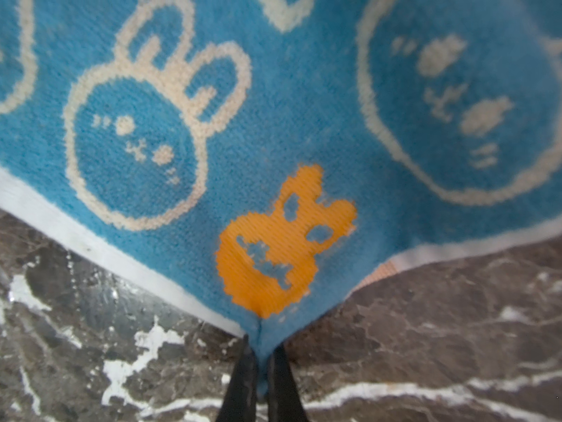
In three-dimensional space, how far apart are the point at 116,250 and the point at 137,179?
The distance from the point at 116,250 to the point at 137,179 is 1.0 inches.
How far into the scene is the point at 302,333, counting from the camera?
Measured from the camera, the point at 302,333 is 3.9 inches away.
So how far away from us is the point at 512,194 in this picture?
The estimated depth of the point at 512,194 from the camera is 3.3 inches.
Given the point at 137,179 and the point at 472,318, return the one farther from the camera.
Of the point at 137,179 and the point at 472,318, the more distant from the viewpoint is the point at 472,318.
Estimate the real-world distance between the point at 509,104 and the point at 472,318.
distance from the point at 509,104 to the point at 472,318 is roughly 3.0 inches
